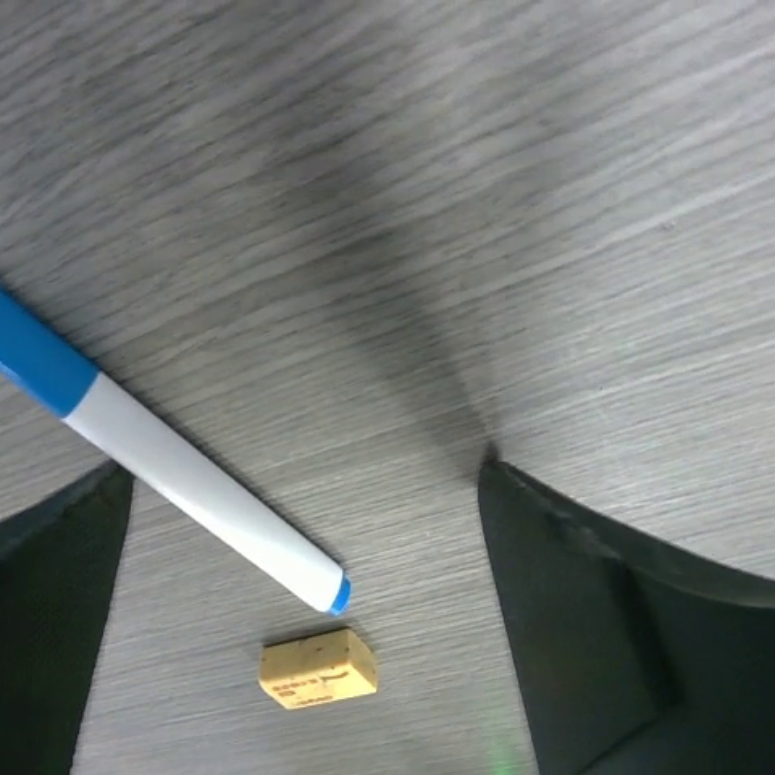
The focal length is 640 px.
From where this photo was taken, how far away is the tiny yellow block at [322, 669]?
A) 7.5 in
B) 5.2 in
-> A)
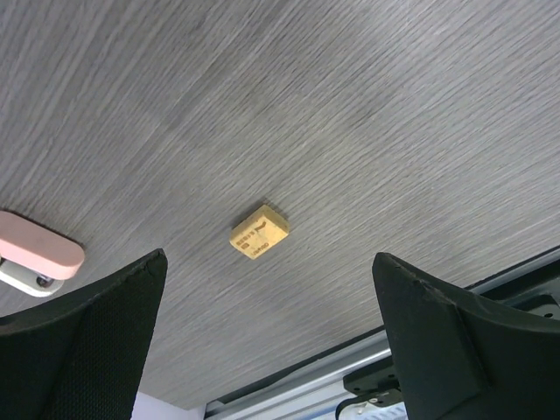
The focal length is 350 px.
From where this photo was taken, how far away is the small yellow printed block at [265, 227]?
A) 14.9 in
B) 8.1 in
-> B)
